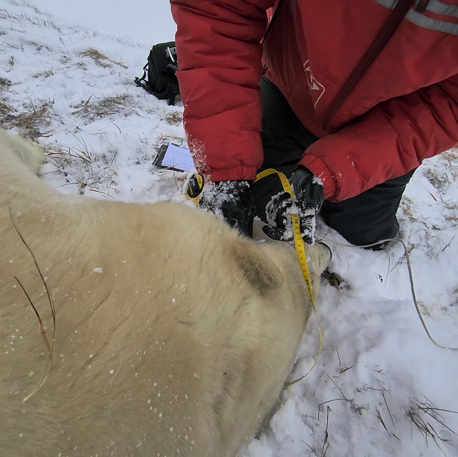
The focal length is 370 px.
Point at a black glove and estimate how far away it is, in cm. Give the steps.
Location: (302, 209)
Edge pixels: (277, 239), (315, 176)
Span in the image = √((315 − 277)² + (239 − 176)²) = 74 px
Real span ≈ 17.3 cm
Distance = focal length × real span ÷ span in the image = 370 × 17.3 ÷ 74 = 86.5 cm
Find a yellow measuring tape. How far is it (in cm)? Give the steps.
Location: (300, 256)
Edge pixels: (279, 171), (315, 365)
Span in the image = √((315 − 279)² + (365 − 171)²) = 197 px
Real span ≈ 45.9 cm
Distance = focal length × real span ÷ span in the image = 370 × 45.9 ÷ 197 = 86.2 cm
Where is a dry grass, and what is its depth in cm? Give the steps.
Location: (37, 313)
Edge pixels: (9, 212), (45, 381)
Span in the image = √((45 − 9)² + (381 − 212)²) = 173 px
Real span ≈ 24.1 cm
Distance = focal length × real span ÷ span in the image = 370 × 24.1 ÷ 173 = 51.5 cm
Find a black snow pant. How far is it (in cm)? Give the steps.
Location: (286, 157)
Edge pixels: (263, 126), (392, 237)
Span in the image = √((392 − 263)² + (237 − 126)²) = 170 px
Real span ≈ 51.4 cm
Distance = focal length × real span ÷ span in the image = 370 × 51.4 ÷ 170 = 111.9 cm
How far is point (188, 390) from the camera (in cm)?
53.5
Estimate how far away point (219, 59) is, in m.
0.85
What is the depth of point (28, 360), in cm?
50.9
